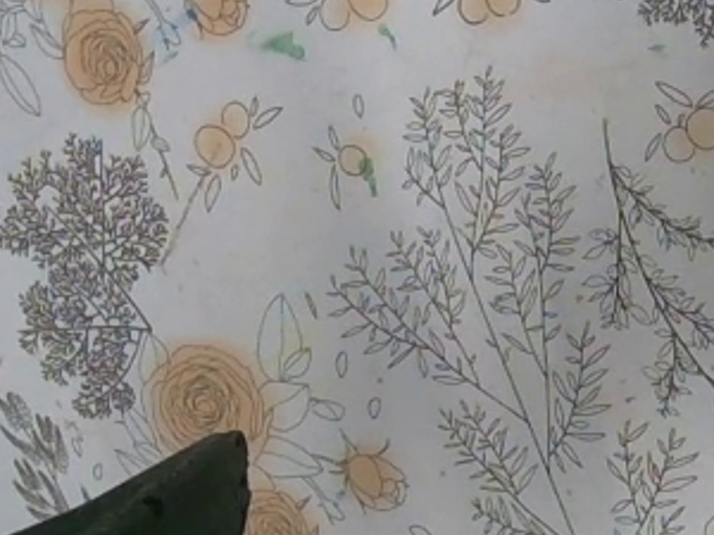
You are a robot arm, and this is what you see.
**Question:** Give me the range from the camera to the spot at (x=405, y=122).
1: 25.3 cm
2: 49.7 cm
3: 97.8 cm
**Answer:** 1

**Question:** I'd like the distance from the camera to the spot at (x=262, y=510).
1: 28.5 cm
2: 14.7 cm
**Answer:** 1

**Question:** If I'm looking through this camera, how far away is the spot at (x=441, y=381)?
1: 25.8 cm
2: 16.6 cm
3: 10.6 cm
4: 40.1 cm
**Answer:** 1

